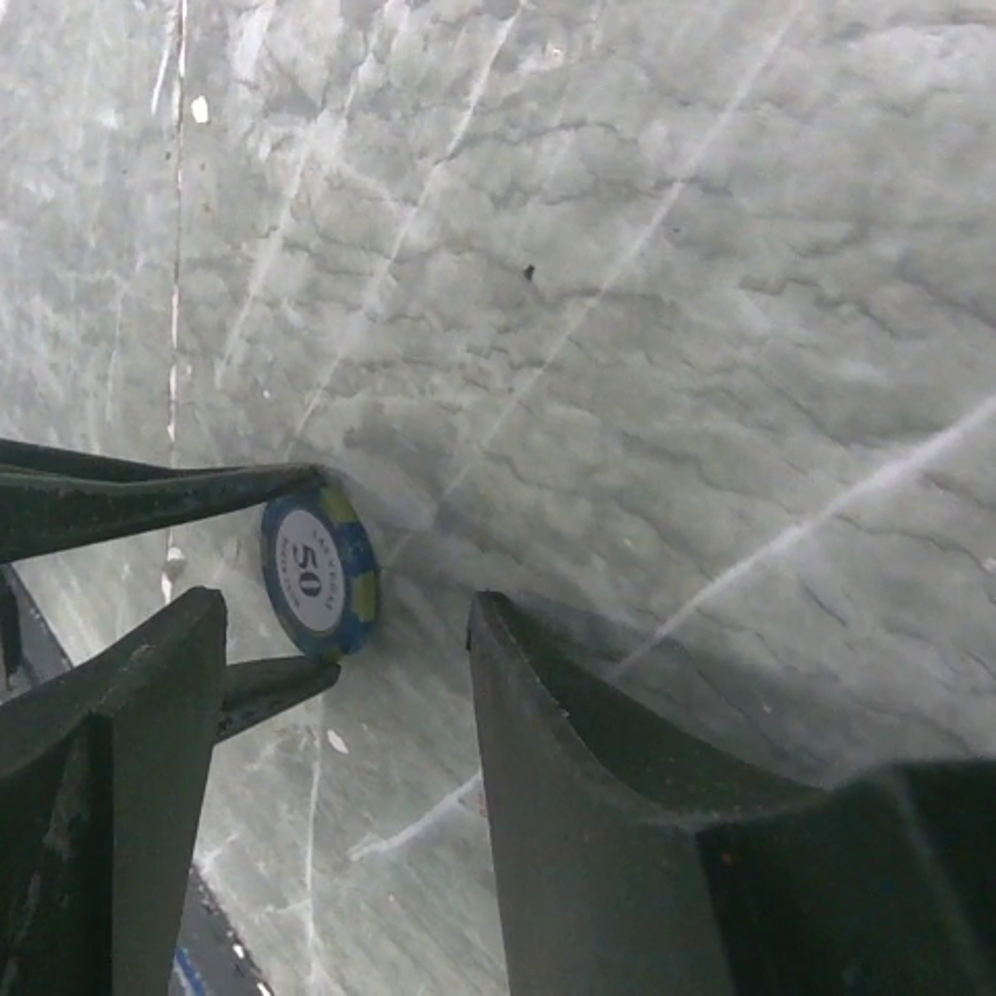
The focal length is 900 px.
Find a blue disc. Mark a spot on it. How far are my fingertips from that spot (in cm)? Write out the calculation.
Where the fingertips would meet: pixel (344, 607), depth ~ 14.9 cm
Blue disc: pixel (316, 555), depth ~ 18.8 cm
Ahead = object depth - fingertip depth = 18.8 - 14.9 = 3.9 cm
Right of the fingertips ~ -0.7 cm
Down from the fingertips ~ -0.6 cm
Straight-line distance = sqrt(ahead**2 + right**2 + down**2) = sqrt(3.9**2 + (-0.7)**2 + (-0.6)**2) = 4.0 cm
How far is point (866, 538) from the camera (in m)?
0.099
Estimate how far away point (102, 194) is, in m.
0.237
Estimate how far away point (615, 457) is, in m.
0.124
